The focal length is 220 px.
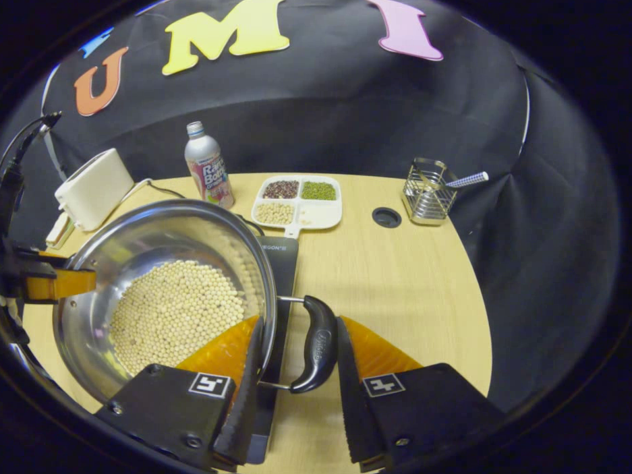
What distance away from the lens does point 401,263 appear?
11.92 inches

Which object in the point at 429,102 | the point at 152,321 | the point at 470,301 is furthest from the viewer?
the point at 429,102

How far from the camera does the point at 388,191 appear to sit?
1.418 ft

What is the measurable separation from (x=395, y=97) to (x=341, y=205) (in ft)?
1.199

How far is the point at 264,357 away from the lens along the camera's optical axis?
0.108 meters

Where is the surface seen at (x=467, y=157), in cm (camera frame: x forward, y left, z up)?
(49.8, -46.8, 27.3)

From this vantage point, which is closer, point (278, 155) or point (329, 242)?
point (329, 242)

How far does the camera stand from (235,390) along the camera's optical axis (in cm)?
6.3

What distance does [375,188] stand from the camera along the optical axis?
1.438ft

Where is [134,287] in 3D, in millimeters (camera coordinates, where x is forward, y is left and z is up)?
(192, 224, -72)

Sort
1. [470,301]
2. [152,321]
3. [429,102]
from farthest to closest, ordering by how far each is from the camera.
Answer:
1. [429,102]
2. [470,301]
3. [152,321]

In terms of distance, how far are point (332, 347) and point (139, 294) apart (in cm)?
23.5

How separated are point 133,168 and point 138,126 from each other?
0.188 metres

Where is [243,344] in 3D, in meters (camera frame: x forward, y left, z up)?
(0.103, 0.040, -0.069)

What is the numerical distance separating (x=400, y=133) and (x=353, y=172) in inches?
7.37

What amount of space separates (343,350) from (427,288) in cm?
22.3

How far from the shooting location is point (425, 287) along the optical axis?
0.896 ft

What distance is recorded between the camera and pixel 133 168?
52.0 cm

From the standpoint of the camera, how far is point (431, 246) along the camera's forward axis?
12.85 inches

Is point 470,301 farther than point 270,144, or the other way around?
point 270,144

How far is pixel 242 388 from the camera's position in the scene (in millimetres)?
64

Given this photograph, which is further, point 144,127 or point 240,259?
point 144,127

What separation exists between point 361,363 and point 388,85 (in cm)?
58.9
